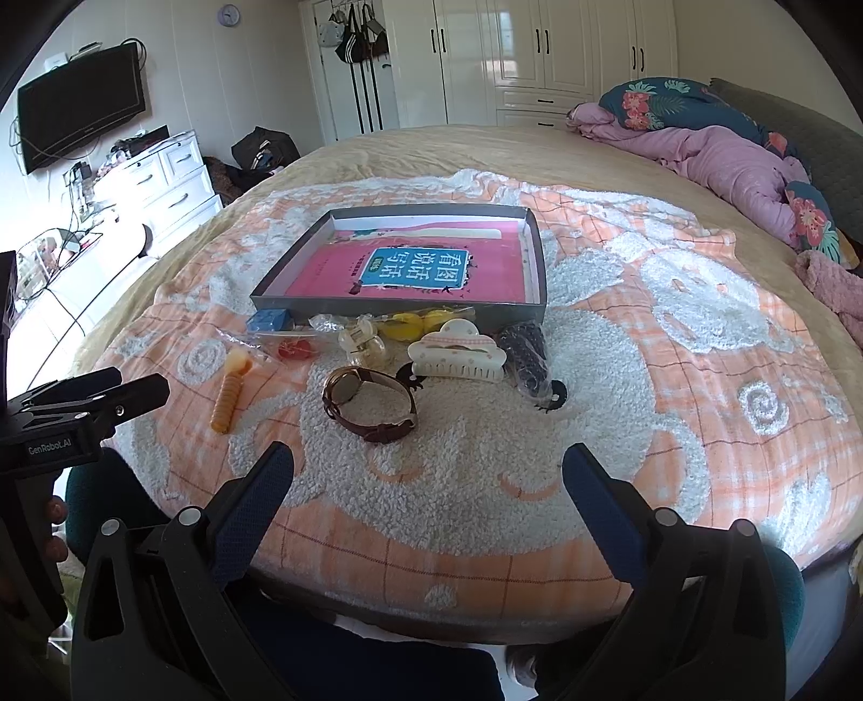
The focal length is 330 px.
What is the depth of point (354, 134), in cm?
287.1
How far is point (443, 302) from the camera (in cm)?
28.2
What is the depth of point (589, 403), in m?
0.231
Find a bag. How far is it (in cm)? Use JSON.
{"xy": [265, 149], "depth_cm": 178.0}
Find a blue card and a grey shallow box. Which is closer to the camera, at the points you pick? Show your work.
Blue card: pixel (426, 268), depth ≈ 38.0 cm
Grey shallow box: pixel (340, 225), depth ≈ 48.2 cm
Compare the depths: 38.0 < 48.2
Closer to the camera: blue card
